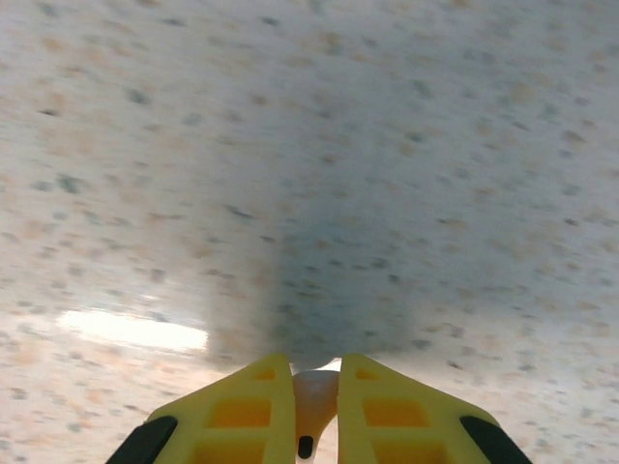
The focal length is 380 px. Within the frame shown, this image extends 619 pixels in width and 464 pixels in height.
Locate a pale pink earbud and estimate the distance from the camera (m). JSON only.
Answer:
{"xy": [314, 398], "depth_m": 0.093}

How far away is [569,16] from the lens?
0.083m

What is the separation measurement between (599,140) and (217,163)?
3.61 inches

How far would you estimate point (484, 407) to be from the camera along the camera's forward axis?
0.109 metres

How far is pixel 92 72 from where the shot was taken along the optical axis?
82mm

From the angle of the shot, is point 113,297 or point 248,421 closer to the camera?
point 248,421

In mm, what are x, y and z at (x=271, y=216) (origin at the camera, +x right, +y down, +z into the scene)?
(-10, -5, 92)

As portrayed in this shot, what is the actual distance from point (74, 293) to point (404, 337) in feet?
0.283

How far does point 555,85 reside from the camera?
8.7cm

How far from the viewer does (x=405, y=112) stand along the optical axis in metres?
0.087

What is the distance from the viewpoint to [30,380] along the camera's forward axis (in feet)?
0.330

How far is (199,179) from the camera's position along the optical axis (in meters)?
0.089

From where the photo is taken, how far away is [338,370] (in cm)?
8.1

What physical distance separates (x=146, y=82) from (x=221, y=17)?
0.85 inches

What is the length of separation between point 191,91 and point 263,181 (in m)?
0.025

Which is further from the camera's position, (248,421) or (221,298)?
(221,298)

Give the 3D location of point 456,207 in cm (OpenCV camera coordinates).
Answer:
(3.6, -0.7, 9.3)
